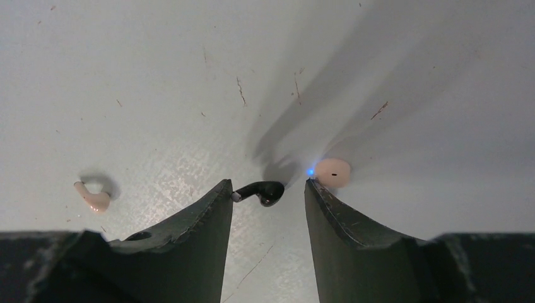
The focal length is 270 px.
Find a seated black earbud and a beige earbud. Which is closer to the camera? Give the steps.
Seated black earbud: at (268, 189), depth ≈ 15.8 cm
Beige earbud: at (97, 200), depth ≈ 19.6 cm
Comparison: 15.8 < 19.6
Closer: seated black earbud
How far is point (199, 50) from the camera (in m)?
0.13
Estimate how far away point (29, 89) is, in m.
0.18
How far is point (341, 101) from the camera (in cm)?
12.7
